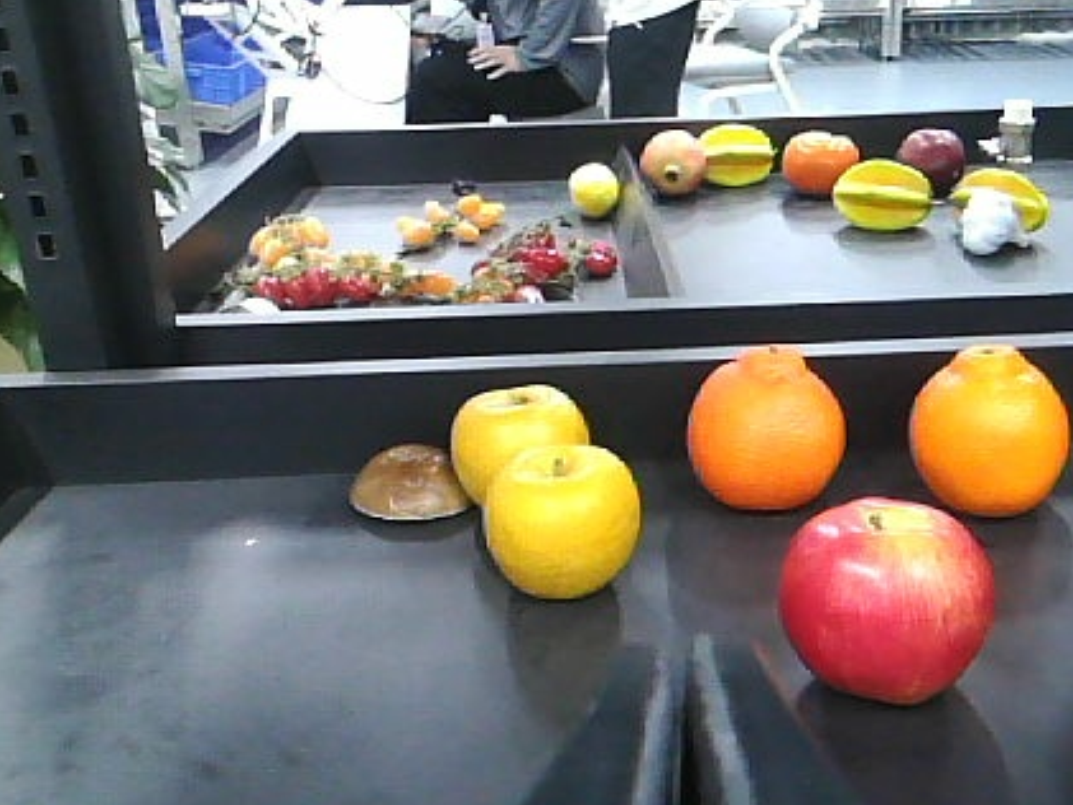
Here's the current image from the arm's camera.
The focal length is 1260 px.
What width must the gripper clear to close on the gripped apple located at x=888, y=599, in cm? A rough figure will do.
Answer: About 10 centimeters.
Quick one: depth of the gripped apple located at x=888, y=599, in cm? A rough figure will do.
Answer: About 55 centimeters.
